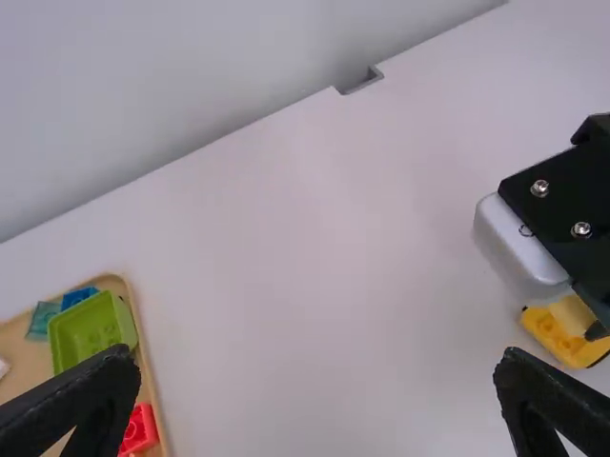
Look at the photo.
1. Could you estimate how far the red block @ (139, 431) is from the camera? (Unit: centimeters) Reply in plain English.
The camera sees the red block @ (139, 431) at a depth of 29.8 cm.
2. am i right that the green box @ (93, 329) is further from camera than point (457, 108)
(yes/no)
No.
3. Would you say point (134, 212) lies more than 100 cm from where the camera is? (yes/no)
No.
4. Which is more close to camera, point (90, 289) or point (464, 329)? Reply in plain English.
Of point (90, 289) and point (464, 329), nearest the camera position is point (464, 329).
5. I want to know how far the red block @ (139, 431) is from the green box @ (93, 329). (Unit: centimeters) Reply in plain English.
The 3D distance between the red block @ (139, 431) and the green box @ (93, 329) comes to 11.1 cm.
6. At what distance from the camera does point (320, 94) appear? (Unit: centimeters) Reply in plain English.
The z-distance from the camera to point (320, 94) is 50.8 cm.
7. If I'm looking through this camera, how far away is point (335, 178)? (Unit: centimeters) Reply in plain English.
Seen from the camera, point (335, 178) lies at a depth of 42.9 cm.
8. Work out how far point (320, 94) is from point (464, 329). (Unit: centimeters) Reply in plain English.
The Euclidean distance from point (320, 94) to point (464, 329) measures 35.2 cm.
